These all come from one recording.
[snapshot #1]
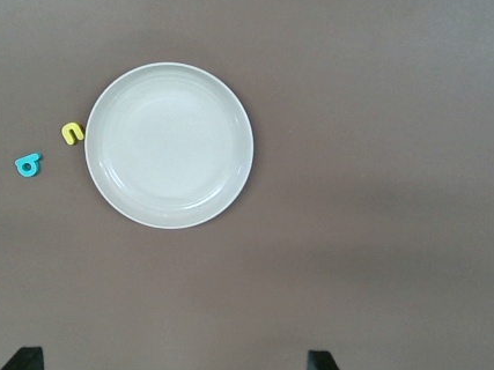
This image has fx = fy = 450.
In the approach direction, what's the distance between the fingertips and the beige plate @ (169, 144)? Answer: 0.397 m
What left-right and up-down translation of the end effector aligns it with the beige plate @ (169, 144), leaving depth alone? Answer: 0.034 m to the left; 0.080 m up
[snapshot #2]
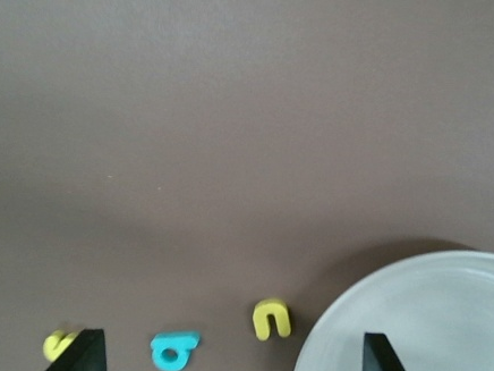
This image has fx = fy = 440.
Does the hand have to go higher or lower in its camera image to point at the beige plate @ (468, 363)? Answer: down
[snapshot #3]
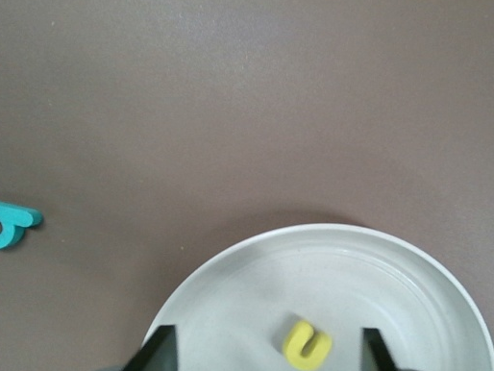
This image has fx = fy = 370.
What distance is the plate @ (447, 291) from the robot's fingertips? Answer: 0.103 m
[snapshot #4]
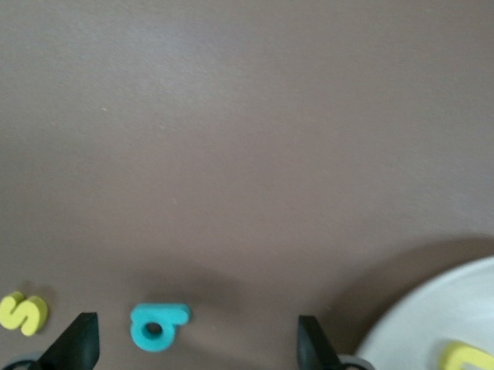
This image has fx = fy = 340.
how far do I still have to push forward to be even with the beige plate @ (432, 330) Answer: 0.016 m
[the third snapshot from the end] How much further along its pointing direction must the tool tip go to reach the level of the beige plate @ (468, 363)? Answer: 0.109 m
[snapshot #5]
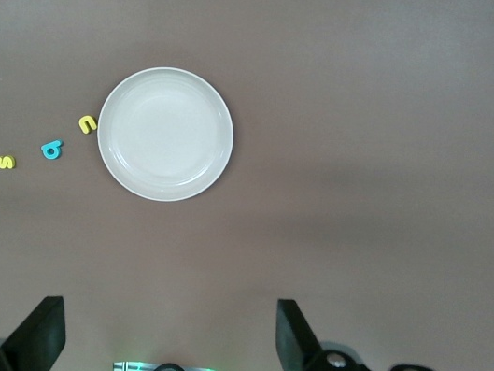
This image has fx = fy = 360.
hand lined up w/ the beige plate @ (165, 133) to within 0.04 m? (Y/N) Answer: N
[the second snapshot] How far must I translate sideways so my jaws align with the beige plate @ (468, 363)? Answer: 0.142 m to the right
